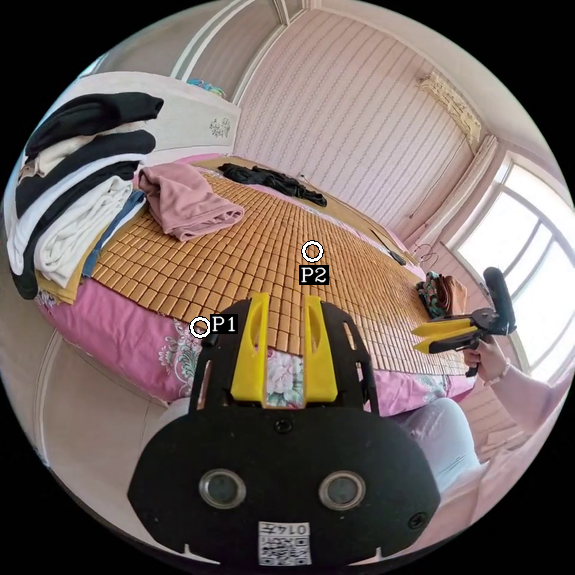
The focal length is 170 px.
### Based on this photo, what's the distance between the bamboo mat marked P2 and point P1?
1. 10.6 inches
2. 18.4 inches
2

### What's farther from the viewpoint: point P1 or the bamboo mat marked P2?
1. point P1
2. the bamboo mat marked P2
2

